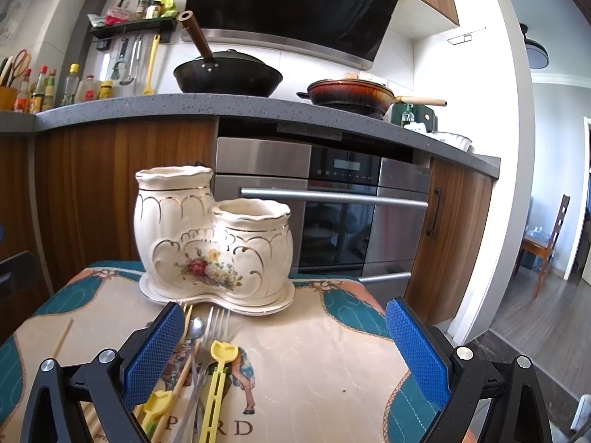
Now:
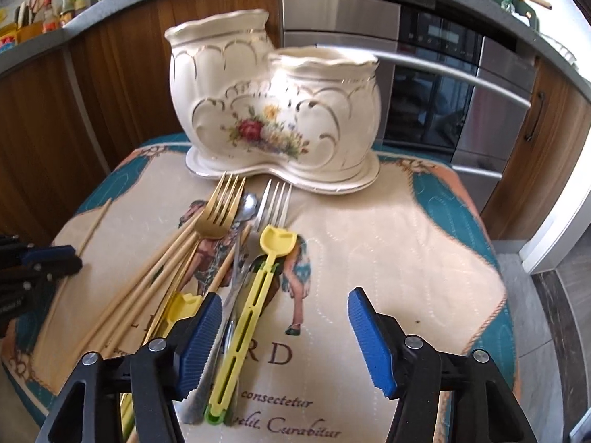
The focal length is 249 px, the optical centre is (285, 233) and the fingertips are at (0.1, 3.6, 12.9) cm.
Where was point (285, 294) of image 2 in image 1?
[237, 388]
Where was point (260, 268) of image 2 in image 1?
[214, 371]
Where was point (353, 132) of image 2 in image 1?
[273, 267]
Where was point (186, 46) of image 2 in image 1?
[153, 192]
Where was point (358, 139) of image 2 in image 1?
[277, 272]
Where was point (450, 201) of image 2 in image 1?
[356, 306]
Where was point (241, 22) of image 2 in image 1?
[194, 180]
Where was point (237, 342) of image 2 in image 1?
[208, 421]
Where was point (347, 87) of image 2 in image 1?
[268, 235]
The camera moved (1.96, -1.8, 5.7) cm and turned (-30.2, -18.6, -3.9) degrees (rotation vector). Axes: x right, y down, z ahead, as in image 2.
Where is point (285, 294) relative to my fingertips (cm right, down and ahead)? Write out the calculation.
In image 1: (237, 388)
Lens distortion: too large to triangulate
Estimated depth ≈ 15.2 cm
Right of the camera ≈ 0.0 cm
Down from the camera ≈ 3.9 cm
Offset = (right, down, depth) - fingertips = (0.0, 3.9, 15.2) - (0.1, 3.6, 12.9) = (-0.1, 0.3, 2.3) cm
Between the fingers? no
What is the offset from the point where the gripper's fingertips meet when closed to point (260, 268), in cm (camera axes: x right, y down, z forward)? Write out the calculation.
In image 1: (214, 371)
Lens distortion: too large to triangulate
Estimated depth ≈ 16.0 cm
Right of the camera = (x - centre x) · depth / focal length = (260 - 285) · 16.0 / 249 = -1.6 cm
Down from the camera = (y - centre y) · depth / focal length = (268 - 233) · 16.0 / 249 = 2.2 cm
Offset = (right, down, depth) - fingertips = (-1.6, 2.2, 16.0) - (0.1, 3.6, 12.9) = (-1.7, -1.4, 3.1) cm
Between the fingers? no
